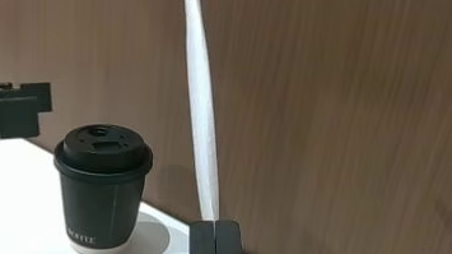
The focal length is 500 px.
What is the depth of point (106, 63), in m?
0.545
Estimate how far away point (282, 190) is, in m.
0.452
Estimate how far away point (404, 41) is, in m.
0.356
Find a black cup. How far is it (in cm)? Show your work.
Pixel: (105, 161)
Endpoints: (61, 190), (141, 190)
Span in the image = 141 - 61 = 80 px
Actual span ≈ 7.0 cm
Depth = focal length * actual span / span in the image = 500 * 7.0 / 80 = 43.8 cm
